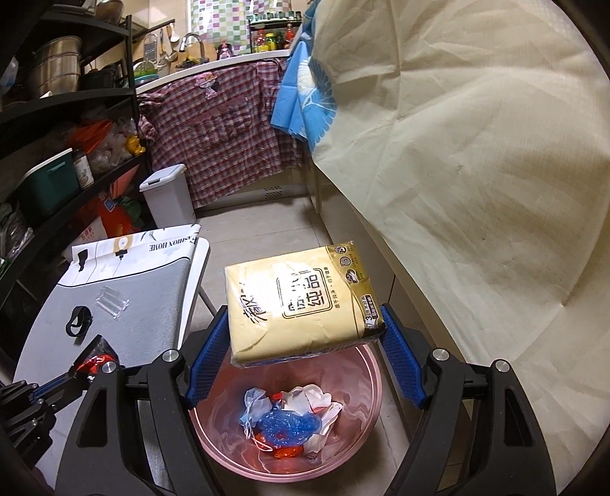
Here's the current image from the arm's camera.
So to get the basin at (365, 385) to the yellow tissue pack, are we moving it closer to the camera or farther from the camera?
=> closer
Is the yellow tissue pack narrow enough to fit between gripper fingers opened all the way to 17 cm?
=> yes
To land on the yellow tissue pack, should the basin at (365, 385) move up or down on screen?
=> up
